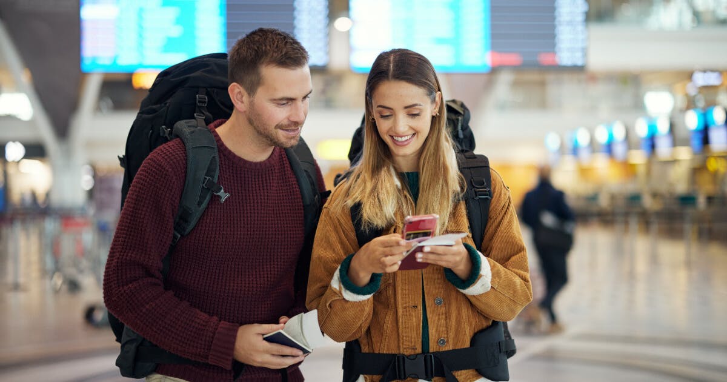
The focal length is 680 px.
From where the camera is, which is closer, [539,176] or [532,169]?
[539,176]

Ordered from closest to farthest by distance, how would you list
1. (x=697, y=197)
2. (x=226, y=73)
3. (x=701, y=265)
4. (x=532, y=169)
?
(x=226, y=73) → (x=701, y=265) → (x=697, y=197) → (x=532, y=169)

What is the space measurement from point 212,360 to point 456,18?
4934 mm

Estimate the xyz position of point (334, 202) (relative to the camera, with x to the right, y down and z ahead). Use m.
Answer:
(-0.09, 0.04, 2.09)

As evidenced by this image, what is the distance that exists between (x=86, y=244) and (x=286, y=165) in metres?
10.7

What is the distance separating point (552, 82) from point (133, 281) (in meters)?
27.0

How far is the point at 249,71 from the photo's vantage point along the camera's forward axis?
2092mm

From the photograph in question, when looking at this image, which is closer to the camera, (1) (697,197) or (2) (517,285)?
(2) (517,285)

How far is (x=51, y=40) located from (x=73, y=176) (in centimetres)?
1584

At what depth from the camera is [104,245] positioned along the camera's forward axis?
1205cm

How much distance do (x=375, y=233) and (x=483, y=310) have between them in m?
0.39

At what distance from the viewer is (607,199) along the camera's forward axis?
93.9ft

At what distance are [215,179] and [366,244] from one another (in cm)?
53

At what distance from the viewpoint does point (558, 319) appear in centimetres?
774

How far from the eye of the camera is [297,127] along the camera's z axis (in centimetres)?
211

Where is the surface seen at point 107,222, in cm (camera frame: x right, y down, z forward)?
(-433, 54, 1155)

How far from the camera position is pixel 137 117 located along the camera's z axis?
2.31 m

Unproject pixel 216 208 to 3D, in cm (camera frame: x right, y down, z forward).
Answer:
(-45, 5, 209)

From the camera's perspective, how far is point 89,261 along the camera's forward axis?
11.7 metres

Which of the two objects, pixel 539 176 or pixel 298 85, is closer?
pixel 298 85

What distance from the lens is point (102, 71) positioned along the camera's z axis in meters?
5.64

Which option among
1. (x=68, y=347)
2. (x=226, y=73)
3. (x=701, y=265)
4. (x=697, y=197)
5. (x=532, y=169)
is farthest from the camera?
(x=532, y=169)

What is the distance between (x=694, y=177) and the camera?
26031mm
